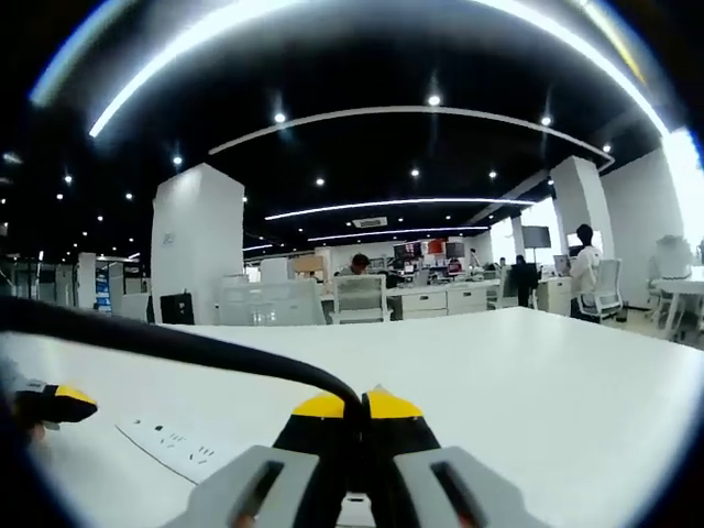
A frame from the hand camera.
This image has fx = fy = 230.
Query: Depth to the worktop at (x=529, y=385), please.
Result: Roughly 19.9 centimeters.
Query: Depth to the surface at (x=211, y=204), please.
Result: Roughly 244.5 centimeters.
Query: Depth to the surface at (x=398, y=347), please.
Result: Roughly 44.9 centimeters.
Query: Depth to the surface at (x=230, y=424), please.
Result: Roughly 18.3 centimeters.
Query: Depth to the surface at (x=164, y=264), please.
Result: Roughly 222.7 centimeters.
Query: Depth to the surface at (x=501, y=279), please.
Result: Roughly 178.9 centimeters.
